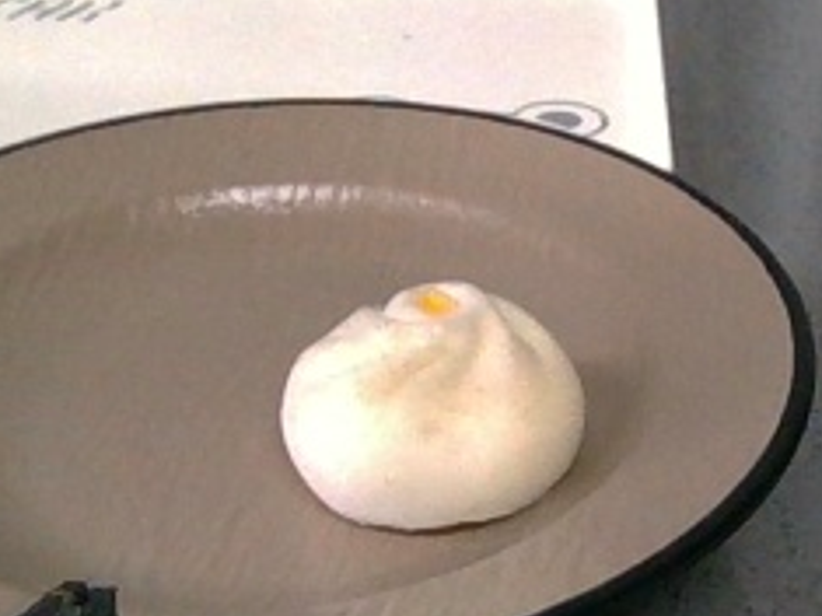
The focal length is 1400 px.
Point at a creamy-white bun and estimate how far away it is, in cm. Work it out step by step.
Position in the image: (438, 411)
Edge pixels: (301, 479), (561, 349)
Size in the image = √((561 − 301)² + (479 − 349)²) = 291 px
Real size ≈ 5.6 cm
Depth = focal length × real size / size in the image = 1400 × 5.6 / 291 = 26.9 cm
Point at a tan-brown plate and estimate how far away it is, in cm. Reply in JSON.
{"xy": [1, 393], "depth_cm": 30.3}
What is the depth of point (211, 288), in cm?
34.5
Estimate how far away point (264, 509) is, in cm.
27.1
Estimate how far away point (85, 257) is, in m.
0.34
